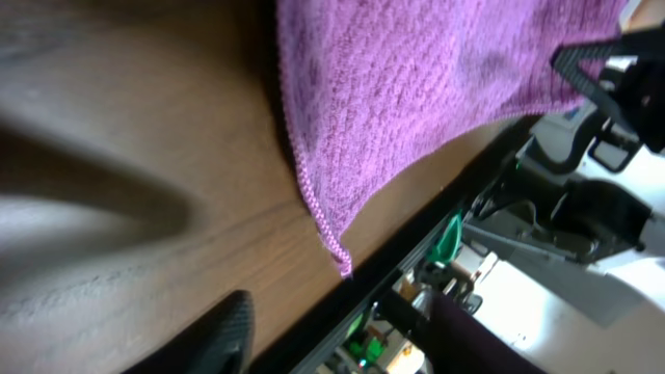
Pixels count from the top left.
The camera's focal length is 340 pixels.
The spot at pixel column 506, row 162 appears at a camera distance of 40.5cm.
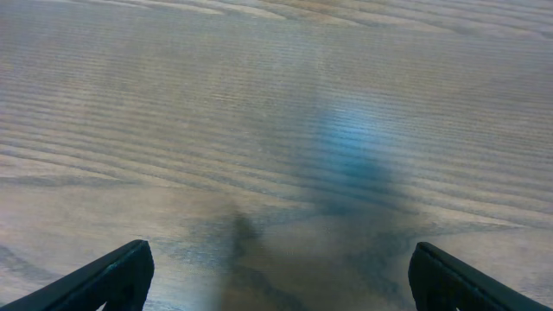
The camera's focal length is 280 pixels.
The spot at pixel column 36, row 133 appears at a camera distance of 21.4cm.
